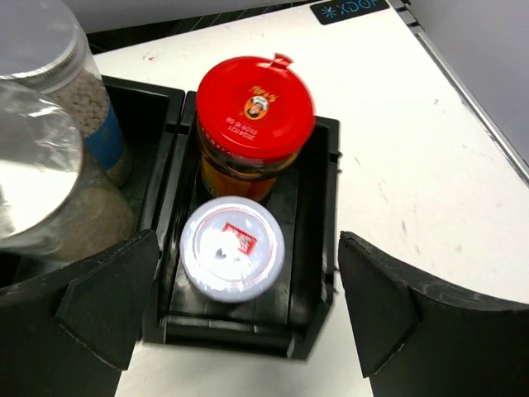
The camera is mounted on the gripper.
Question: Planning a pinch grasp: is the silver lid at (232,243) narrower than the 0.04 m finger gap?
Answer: No.

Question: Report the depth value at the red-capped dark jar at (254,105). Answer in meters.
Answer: 0.17 m.

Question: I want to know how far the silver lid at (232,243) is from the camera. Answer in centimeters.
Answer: 19 cm.

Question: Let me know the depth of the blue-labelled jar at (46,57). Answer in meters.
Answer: 0.15 m.

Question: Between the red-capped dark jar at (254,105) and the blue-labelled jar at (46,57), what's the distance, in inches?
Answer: 4 in.

